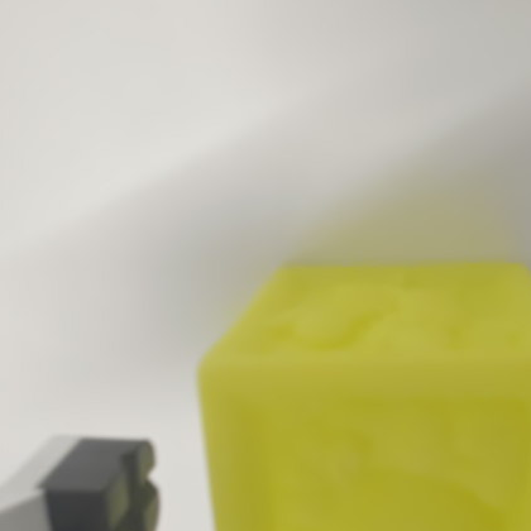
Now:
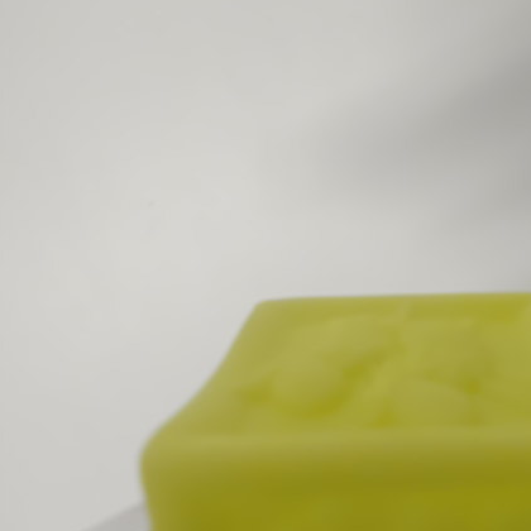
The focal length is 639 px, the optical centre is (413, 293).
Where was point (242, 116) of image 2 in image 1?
out of view
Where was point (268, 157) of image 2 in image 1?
[33, 243]
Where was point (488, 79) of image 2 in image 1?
out of view
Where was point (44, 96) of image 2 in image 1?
out of view
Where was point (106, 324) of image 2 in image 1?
out of view
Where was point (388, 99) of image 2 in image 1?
[337, 93]
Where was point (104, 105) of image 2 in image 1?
out of view
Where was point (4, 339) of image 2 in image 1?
out of view
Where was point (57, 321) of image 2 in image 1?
out of view
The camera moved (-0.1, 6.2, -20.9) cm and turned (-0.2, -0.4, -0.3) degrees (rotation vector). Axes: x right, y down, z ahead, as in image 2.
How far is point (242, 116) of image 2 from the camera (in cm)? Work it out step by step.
In image 1: out of view, so can't triangulate
Depth by eye ≈ 33.8 cm
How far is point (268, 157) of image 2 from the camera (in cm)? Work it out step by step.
In image 1: (33, 243)
Lens distortion: small
Without the rotation = (33, 243) rotated by (0.2, 0.4, 0.3) degrees = (39, 239)
Shift in x = 39 - 268 = -229 px
Pixels from centre = 39 - 413 = -374 px
Depth = (focal length * move right - pixels from centre * move ahead) / shift = (639 * (-0.1) - (-374) * (-20.9)) / (-229) = (-63.9 - 7816.6) / (-229) = -7880.5 / (-229) = 34.4 cm
